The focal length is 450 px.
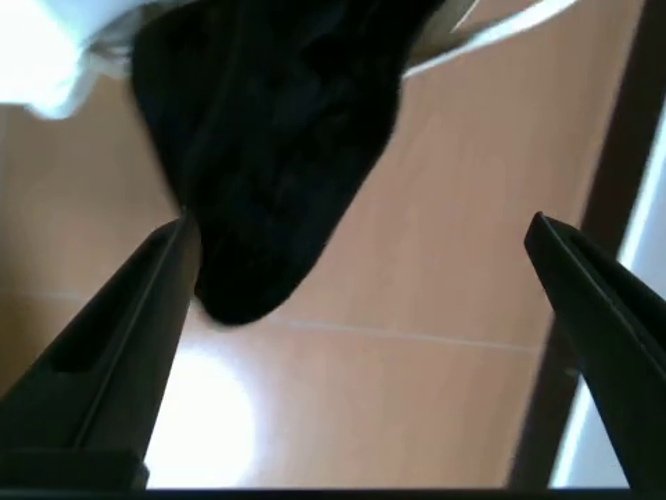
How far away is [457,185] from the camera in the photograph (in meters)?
0.661

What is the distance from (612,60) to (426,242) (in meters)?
0.396

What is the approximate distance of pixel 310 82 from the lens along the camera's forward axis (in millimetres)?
234

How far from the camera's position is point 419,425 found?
726 millimetres

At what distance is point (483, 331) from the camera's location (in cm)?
71.9

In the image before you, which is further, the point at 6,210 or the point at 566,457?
the point at 566,457

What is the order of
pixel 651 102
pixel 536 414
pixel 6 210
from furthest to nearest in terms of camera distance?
pixel 536 414 > pixel 651 102 > pixel 6 210

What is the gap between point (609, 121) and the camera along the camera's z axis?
692mm

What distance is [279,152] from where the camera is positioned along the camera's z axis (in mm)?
250

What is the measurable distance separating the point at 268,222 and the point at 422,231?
0.432 metres

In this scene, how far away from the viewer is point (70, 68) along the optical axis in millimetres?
258

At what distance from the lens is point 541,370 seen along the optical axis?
29.68 inches

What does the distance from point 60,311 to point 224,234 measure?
44.1 cm

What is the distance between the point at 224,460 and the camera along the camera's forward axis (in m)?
0.665

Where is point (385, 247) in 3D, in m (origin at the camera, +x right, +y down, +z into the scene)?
(0.076, -0.002, 0.657)

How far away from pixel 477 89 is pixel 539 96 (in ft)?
0.328

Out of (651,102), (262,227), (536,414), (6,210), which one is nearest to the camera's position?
(262,227)

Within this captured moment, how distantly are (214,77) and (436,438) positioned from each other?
0.682 m

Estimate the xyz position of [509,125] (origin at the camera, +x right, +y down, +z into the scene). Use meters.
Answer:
(0.261, -0.182, 0.660)

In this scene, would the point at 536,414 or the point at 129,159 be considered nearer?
the point at 129,159

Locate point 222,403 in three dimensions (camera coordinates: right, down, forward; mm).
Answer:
(-159, 223, 649)

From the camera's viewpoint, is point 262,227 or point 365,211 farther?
point 365,211

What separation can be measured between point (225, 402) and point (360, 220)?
32.7 centimetres
